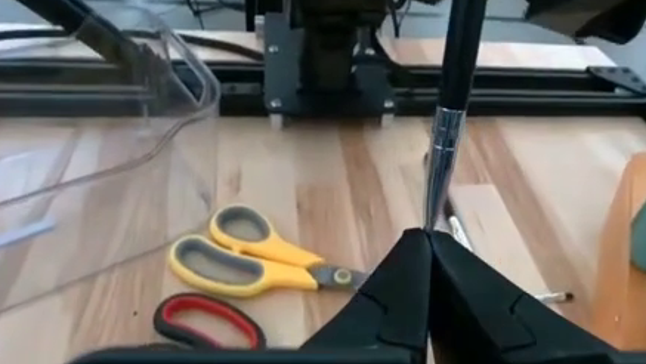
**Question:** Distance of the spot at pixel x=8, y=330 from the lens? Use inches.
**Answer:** 12.0 inches

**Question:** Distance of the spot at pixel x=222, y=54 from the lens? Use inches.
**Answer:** 22.4 inches

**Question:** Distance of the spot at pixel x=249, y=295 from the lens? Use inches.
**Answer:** 12.7 inches

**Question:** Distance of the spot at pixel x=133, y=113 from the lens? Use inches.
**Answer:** 18.3 inches

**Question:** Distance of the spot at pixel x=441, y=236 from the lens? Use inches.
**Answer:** 3.9 inches

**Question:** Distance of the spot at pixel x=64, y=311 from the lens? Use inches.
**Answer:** 12.4 inches

